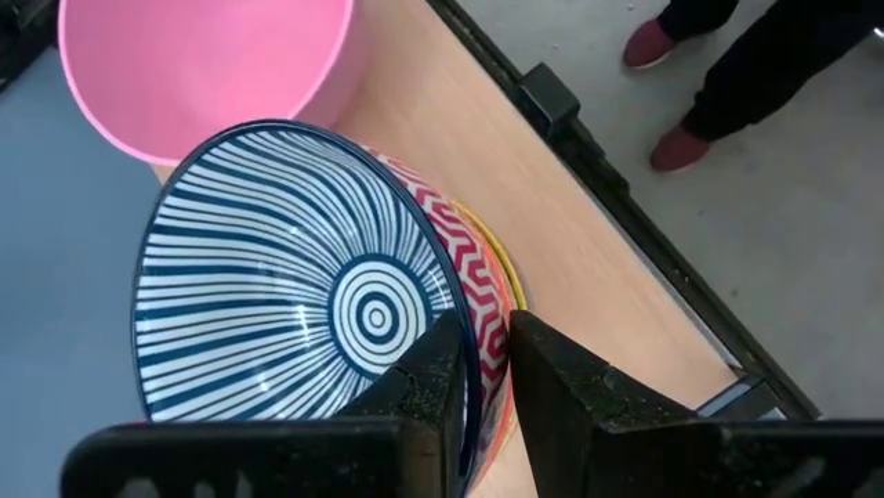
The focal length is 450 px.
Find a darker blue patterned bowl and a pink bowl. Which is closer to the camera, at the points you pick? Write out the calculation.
Darker blue patterned bowl: at (296, 277), depth ≈ 15.8 cm
Pink bowl: at (185, 68), depth ≈ 24.6 cm
Comparison: 15.8 < 24.6
Answer: darker blue patterned bowl
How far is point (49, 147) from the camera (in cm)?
50.2
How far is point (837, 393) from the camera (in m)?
1.074
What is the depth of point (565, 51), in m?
1.301
